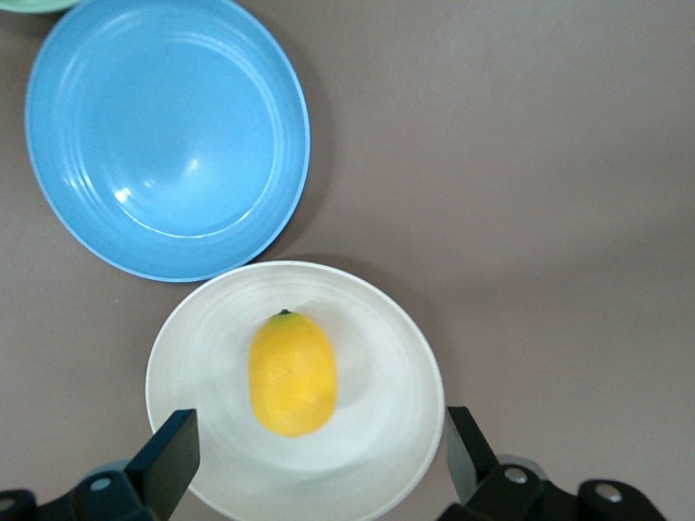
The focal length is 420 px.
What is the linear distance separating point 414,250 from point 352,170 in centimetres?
7.3

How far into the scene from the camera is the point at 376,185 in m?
0.301

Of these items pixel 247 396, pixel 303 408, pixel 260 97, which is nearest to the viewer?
pixel 303 408

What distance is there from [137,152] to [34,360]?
20.0cm

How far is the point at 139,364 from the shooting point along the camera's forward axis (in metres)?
0.339

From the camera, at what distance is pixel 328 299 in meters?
0.298

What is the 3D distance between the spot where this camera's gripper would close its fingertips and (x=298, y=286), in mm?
146

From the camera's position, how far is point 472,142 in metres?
0.291

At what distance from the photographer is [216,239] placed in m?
0.304

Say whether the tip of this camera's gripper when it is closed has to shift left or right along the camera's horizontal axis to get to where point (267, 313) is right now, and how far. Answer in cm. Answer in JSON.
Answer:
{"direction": "left", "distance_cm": 5.0}

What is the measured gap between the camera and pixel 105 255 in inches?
11.64

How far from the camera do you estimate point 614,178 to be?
0.290 metres

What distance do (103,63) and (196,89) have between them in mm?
64

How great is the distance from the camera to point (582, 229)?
29.8cm

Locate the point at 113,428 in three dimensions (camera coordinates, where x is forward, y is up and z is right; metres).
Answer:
(0.354, -0.141, -0.201)

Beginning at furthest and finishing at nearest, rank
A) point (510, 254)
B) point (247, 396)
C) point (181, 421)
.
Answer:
point (247, 396), point (510, 254), point (181, 421)

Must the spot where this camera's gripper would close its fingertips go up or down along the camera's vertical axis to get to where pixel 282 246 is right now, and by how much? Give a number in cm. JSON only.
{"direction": "up", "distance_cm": 7.1}

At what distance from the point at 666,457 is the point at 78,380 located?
47.5cm

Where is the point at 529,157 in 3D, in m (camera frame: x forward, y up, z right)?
(0.291, 0.073, 0.125)

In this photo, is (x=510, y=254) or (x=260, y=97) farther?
(x=510, y=254)

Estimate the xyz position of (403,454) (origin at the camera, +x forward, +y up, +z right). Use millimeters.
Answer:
(311, -143, 40)

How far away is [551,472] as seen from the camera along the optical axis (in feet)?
1.091

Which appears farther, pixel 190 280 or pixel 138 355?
pixel 138 355

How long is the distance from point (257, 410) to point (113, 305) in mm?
155

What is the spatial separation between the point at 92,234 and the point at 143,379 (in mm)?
124

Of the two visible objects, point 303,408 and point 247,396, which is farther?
point 247,396

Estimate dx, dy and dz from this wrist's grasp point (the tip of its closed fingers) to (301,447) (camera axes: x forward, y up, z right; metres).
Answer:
(0.167, -0.087, -0.028)
